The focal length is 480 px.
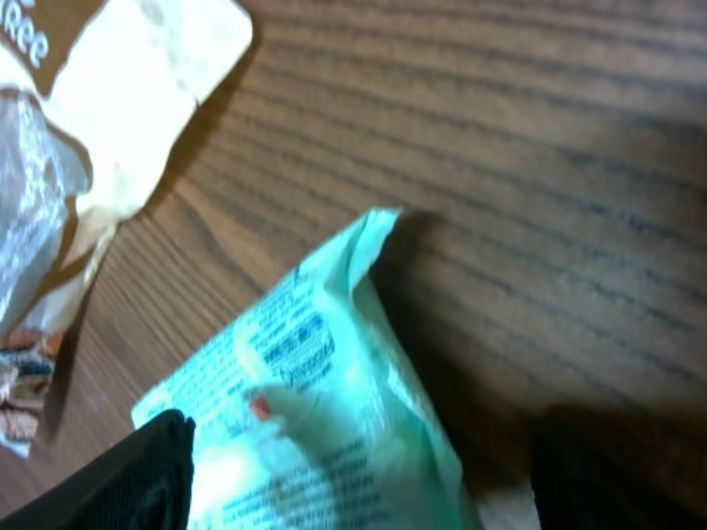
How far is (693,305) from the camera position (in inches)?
3.16

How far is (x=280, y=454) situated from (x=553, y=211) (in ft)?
0.240

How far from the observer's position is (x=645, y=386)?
8.5 centimetres

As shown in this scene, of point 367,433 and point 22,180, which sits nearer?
point 367,433

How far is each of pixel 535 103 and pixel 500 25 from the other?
1.9 cm

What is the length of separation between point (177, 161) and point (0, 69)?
73 millimetres

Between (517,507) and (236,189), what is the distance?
0.373 ft

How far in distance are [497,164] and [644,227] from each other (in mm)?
31

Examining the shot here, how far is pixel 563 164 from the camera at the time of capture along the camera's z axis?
9.2cm

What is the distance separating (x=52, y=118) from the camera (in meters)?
0.165

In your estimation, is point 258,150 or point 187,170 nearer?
point 258,150

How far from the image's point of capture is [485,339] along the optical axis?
10.3cm

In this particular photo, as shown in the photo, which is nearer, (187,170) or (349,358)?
(349,358)

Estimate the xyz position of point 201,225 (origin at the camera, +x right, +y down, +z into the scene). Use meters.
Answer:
(-0.050, -0.013, 0.159)

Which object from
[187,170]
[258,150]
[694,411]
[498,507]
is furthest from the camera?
[187,170]

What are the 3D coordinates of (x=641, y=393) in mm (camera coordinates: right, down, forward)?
(53, 24, 85)

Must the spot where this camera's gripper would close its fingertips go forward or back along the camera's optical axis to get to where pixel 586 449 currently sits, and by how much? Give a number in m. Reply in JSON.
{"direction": "back", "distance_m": 0.020}

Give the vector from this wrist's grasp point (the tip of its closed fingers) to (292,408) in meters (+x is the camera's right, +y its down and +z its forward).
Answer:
(-0.016, -0.006, 0.001)

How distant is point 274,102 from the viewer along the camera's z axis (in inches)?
5.40

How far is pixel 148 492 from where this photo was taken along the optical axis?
0.263ft

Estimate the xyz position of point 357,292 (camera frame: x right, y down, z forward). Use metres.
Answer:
(0.001, 0.005, 0.092)

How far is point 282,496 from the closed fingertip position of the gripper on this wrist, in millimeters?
22

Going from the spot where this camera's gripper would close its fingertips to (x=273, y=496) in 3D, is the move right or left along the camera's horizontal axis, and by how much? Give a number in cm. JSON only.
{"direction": "left", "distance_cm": 2.0}

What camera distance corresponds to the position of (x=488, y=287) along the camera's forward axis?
102 mm

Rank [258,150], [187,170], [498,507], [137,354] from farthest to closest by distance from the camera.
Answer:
1. [137,354]
2. [187,170]
3. [258,150]
4. [498,507]

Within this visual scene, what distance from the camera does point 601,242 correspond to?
88 millimetres

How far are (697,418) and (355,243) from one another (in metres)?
0.069
